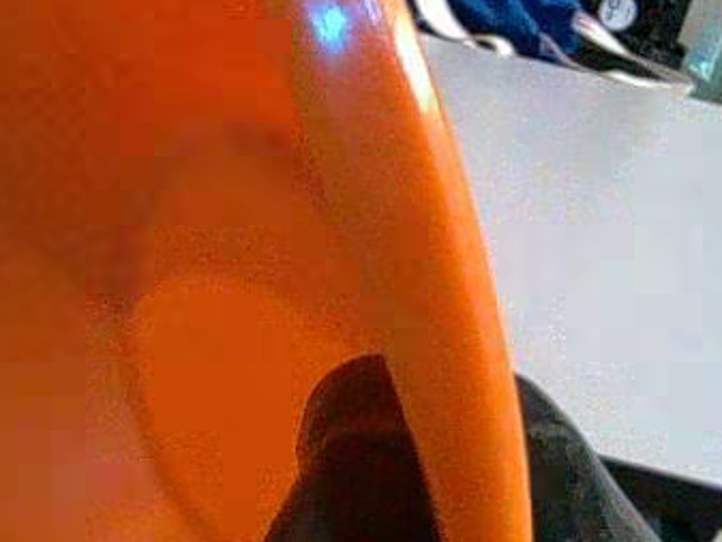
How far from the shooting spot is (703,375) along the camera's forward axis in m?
0.340

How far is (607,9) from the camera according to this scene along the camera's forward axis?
4.018 ft

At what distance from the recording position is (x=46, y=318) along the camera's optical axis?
16.4 centimetres

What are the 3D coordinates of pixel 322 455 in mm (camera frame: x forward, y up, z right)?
(68, -15, -3)

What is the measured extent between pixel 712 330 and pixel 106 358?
0.962 feet

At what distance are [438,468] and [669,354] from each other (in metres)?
0.318

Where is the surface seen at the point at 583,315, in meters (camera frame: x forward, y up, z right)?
(0.368, -0.019, 0.093)

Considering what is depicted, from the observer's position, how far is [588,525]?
0.205ft

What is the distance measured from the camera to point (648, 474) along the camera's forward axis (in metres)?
0.273

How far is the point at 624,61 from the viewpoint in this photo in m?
1.076

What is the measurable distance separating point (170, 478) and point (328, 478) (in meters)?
0.104

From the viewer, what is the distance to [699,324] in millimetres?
383

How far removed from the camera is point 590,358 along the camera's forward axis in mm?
336

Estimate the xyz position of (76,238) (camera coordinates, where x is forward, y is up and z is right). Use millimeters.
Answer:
(159, 6, -52)

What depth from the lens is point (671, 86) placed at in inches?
39.53

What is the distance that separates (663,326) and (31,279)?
0.285 m
